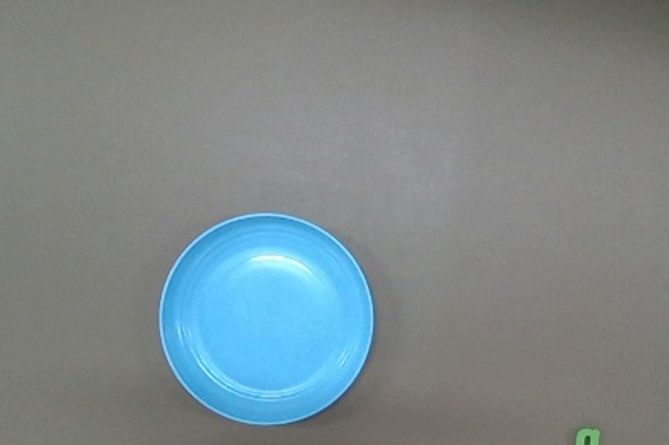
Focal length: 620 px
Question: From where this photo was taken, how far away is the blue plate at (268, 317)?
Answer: about 59.6 cm

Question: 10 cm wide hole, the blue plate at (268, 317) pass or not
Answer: no

